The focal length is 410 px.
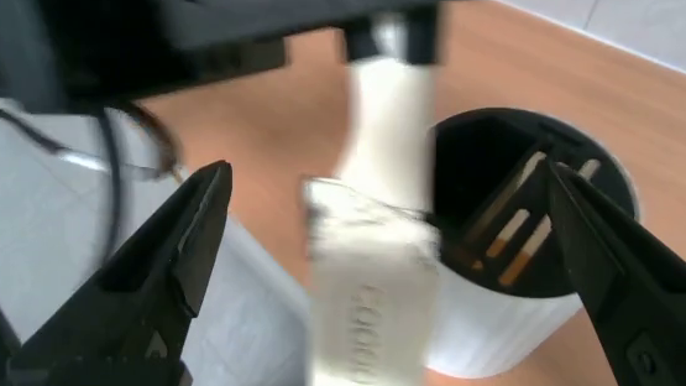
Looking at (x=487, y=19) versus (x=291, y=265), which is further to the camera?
(x=487, y=19)

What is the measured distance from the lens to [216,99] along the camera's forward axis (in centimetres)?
66.6

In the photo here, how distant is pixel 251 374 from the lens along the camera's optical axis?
120.9 cm

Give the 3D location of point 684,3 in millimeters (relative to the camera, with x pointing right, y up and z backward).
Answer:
(453, 252, -511)

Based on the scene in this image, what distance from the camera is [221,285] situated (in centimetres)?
137.9

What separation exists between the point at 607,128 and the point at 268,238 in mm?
486

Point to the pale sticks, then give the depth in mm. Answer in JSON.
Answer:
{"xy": [514, 225], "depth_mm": 250}

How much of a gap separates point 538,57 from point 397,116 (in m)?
0.65

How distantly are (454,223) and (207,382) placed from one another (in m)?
1.18

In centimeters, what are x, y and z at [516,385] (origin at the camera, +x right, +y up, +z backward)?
(16.2, -18.0, -37.6)

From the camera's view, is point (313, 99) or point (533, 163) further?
point (313, 99)

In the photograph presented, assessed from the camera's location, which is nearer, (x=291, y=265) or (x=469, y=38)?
(x=291, y=265)

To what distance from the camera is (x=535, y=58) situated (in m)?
0.66

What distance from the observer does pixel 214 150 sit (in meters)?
0.60

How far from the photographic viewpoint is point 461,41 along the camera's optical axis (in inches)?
27.62

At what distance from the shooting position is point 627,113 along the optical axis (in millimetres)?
562

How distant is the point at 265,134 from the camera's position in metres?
0.60
